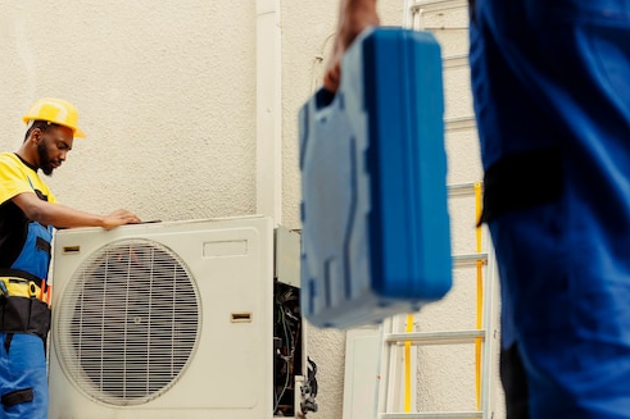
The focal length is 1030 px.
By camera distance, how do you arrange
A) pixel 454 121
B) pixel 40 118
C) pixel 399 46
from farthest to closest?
pixel 40 118
pixel 454 121
pixel 399 46

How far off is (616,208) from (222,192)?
10.6ft

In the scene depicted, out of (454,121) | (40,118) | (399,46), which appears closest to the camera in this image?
(399,46)

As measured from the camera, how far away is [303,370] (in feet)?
11.4

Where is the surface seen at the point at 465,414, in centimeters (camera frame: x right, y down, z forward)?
(40, 55, 275)

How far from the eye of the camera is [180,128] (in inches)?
161

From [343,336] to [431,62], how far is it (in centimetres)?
287

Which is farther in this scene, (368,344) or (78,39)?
(78,39)

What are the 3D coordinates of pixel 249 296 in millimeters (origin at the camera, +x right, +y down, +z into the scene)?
(-208, 277, 3276)

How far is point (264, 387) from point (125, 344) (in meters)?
0.54

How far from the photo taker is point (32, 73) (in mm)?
4353

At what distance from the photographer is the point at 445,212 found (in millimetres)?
878

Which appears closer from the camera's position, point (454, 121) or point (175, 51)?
point (454, 121)

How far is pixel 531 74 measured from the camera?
860 millimetres

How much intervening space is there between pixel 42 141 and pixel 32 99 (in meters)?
0.57

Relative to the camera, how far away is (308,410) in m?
3.50

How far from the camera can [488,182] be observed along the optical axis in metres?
0.90

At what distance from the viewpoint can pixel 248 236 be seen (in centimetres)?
331

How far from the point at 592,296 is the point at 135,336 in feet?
9.04

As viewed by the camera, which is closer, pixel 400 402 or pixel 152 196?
pixel 400 402

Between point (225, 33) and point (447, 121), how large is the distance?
127 cm

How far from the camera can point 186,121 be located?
410 centimetres

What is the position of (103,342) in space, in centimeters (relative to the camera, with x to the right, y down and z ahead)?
(-71, 45, 347)
